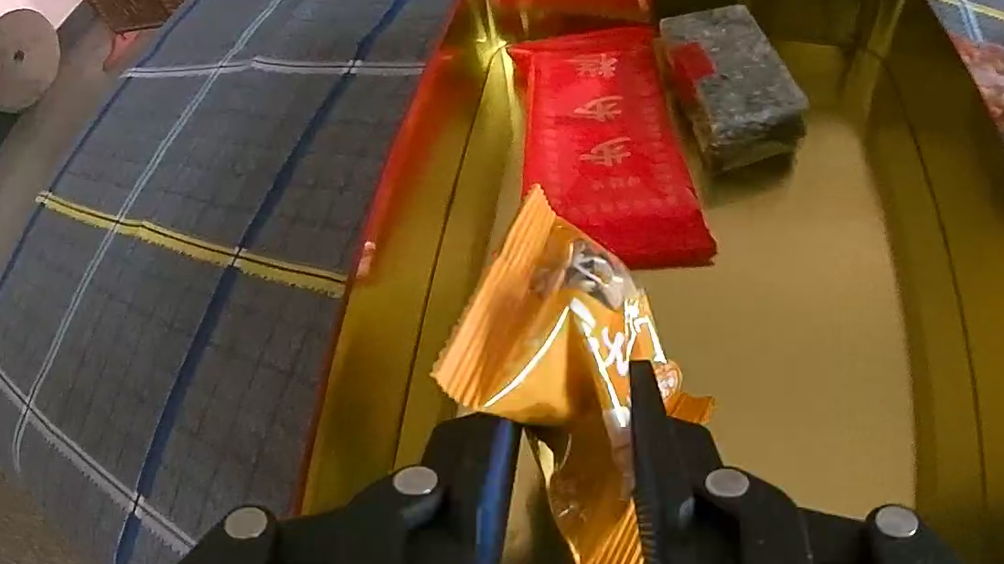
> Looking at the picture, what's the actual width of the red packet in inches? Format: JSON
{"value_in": 2.1}
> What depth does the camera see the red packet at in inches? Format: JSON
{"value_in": 7.3}
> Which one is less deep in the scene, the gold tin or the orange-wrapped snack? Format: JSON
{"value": "orange-wrapped snack"}
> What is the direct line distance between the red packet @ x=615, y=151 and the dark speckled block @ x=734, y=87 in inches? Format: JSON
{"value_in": 1.8}
